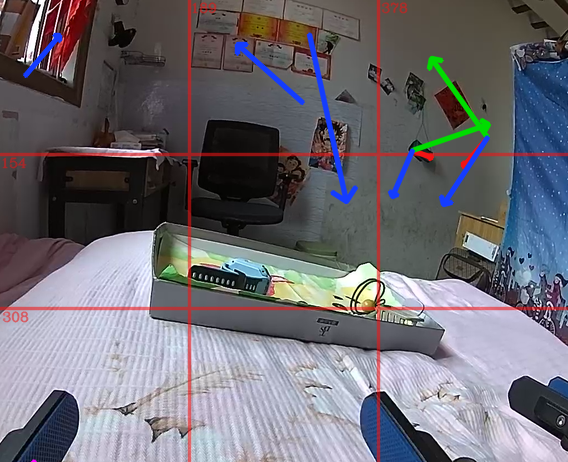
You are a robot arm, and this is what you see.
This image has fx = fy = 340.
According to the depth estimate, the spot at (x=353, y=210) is 2.52 metres from the camera.
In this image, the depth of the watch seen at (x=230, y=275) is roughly 0.30 metres.
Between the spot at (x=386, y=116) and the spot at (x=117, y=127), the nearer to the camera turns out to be the spot at (x=117, y=127).
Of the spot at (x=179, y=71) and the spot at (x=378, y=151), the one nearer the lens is the spot at (x=179, y=71).
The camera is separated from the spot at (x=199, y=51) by 2.08 metres.
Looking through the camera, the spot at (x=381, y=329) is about 0.35 metres away.
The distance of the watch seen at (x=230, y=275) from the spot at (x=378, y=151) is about 2.40 metres.
